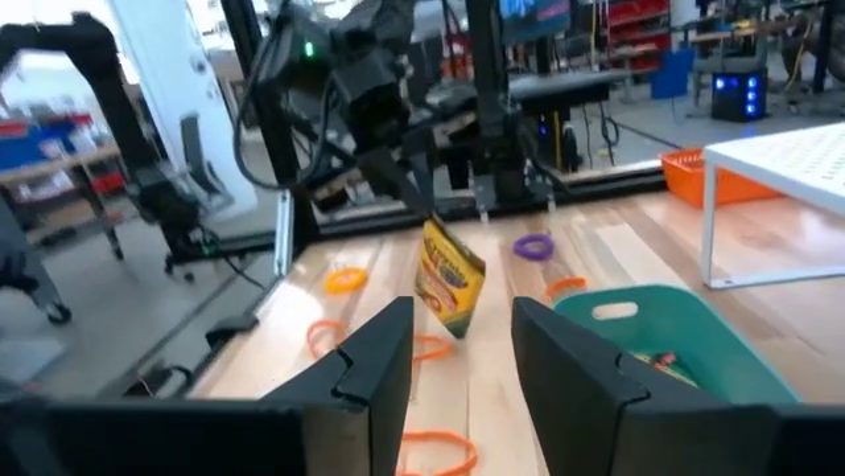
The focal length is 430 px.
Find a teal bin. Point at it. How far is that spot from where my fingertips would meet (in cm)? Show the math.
Where the fingertips would meet: at (465, 315), depth ≈ 10.9 cm
Teal bin: at (674, 324), depth ≈ 31.7 cm
Ahead = object depth − fingertip depth = 31.7 − 10.9 = 20.8 cm
Right of the fingertips ≈ 17.5 cm
Down from the fingertips ≈ 4.3 cm
Distance = √(ahead² + right² + down²) = √(20.8² + 17.5² + 4.3²) = 27.5 cm
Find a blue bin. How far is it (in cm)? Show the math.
Position in the image: (670, 78)
Edges: (672, 52), (672, 97)
Size in the image = 97 − 52 = 45 px
Physical size ≈ 46.3 cm
Depth = focal length × physical size ÷ size in the image = 430 × 46.3 ÷ 45 = 442.4 cm
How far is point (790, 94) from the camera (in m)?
4.048
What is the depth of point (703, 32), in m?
4.305
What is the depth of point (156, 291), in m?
2.833
